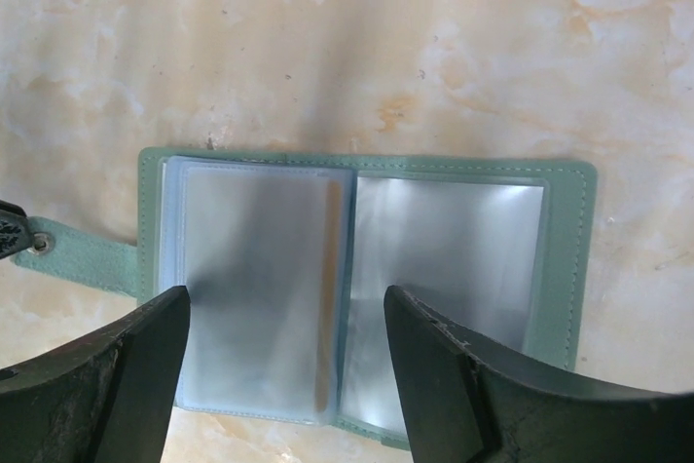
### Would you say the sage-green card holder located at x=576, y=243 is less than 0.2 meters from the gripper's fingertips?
yes

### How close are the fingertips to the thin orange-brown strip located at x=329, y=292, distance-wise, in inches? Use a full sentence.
The distance separating the thin orange-brown strip located at x=329, y=292 from the fingertips is 0.6 inches.

